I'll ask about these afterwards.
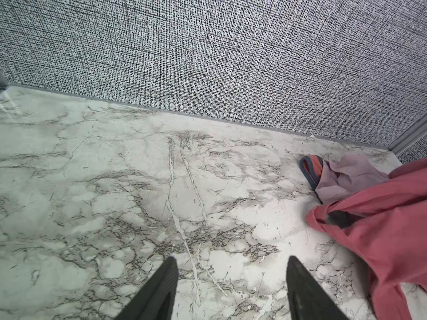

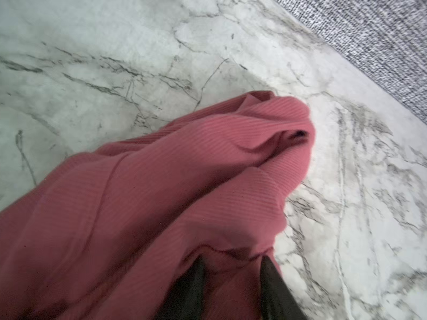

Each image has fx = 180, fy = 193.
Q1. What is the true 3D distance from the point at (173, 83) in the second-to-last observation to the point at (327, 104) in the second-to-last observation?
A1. Just about 44.6 cm.

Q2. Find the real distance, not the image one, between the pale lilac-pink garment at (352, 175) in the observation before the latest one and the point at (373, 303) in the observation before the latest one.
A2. 21.4 cm

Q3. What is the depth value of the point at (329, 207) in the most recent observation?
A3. Estimated at 17.2 cm.

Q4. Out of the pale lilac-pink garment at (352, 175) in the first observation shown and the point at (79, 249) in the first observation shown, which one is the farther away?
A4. That would be the pale lilac-pink garment at (352, 175) in the first observation shown.

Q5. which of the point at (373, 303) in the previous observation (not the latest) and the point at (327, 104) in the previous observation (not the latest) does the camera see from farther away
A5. The point at (327, 104) in the previous observation (not the latest) is more distant.

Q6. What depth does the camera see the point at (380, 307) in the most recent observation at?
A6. 16.5 cm, roughly.

